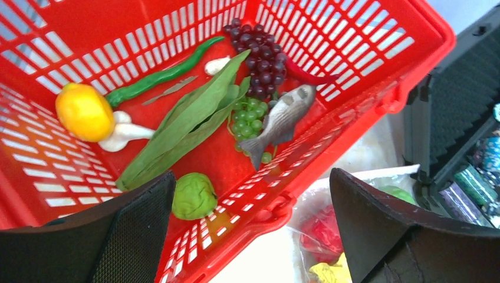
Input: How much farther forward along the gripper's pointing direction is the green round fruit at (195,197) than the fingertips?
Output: 8.8 centimeters.
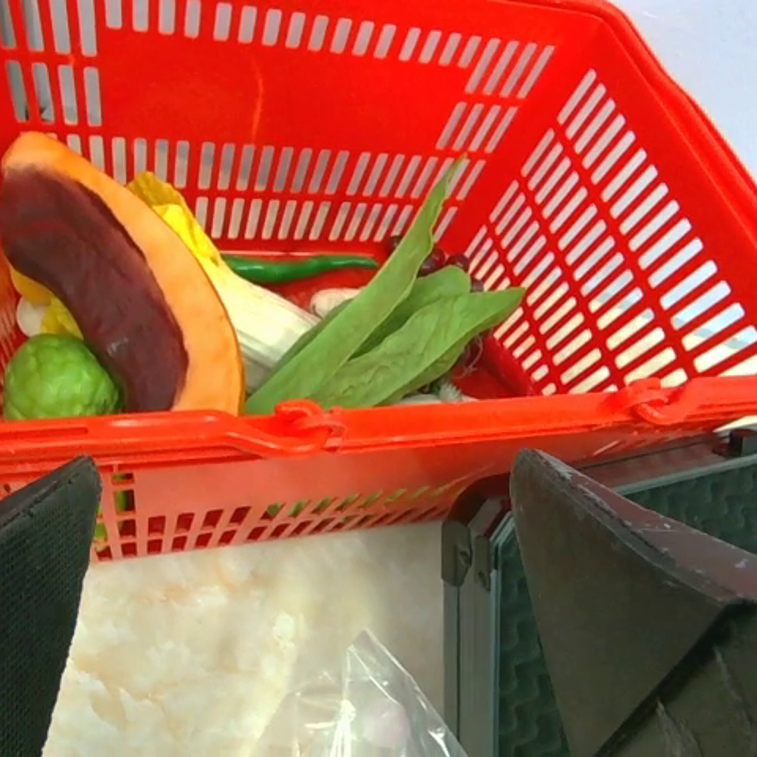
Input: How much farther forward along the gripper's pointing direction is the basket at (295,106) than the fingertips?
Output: 37.0 centimeters.
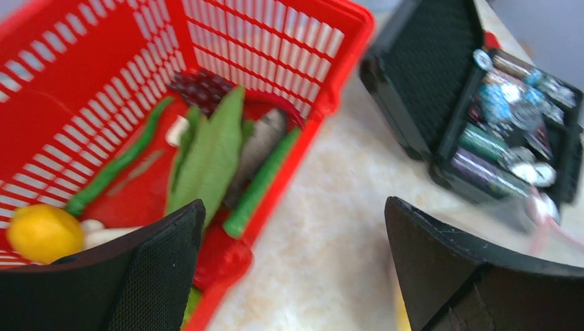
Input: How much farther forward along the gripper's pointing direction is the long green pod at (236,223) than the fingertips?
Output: 10.8 centimeters.
